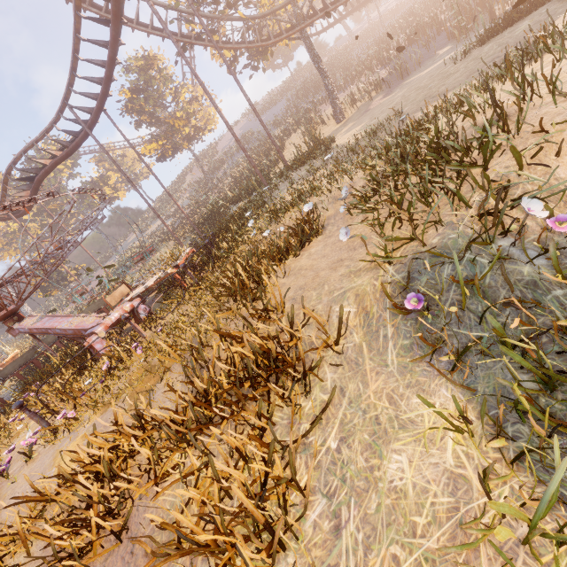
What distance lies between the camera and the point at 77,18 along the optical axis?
12.0m

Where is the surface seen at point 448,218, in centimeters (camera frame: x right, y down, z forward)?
(140, -55, 239)

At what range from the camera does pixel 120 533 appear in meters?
2.27

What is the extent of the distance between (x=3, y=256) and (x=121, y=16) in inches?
2132

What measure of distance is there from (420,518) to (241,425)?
1.56m

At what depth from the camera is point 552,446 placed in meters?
1.29

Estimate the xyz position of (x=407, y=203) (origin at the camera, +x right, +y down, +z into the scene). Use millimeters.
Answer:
(1468, -952, 3367)

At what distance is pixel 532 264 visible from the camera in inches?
74.5

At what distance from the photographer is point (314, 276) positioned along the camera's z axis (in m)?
3.84

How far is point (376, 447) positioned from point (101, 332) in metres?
5.33

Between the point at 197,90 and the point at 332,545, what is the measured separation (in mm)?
42211

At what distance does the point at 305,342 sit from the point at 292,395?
66cm

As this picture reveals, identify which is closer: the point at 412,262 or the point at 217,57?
the point at 412,262

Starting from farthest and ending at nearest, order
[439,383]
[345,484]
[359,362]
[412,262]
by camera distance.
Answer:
[359,362] → [412,262] → [439,383] → [345,484]

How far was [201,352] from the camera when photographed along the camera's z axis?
307 cm

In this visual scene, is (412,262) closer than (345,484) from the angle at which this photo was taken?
No

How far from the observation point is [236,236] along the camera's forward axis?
28.5ft

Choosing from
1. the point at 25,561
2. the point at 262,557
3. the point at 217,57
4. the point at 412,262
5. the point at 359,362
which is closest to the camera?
the point at 262,557

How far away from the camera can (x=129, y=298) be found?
28.6 feet

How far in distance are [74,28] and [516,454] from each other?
18925 millimetres

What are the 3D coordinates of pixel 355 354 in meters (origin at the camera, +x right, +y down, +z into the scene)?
(0.63, 0.62, 2.48)

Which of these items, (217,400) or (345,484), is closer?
(345,484)

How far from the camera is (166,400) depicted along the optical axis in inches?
135
